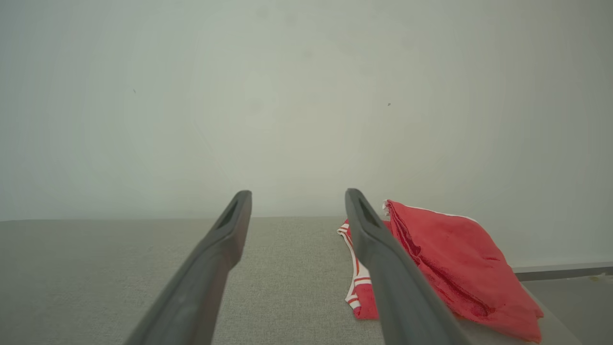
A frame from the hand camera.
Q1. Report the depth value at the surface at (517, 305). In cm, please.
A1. About 23.2 centimetres from the camera.

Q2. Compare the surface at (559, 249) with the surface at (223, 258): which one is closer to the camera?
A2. Should be the surface at (223, 258).

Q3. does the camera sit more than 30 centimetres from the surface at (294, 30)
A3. Yes.

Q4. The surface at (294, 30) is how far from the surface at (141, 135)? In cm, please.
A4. About 43.1 centimetres apart.

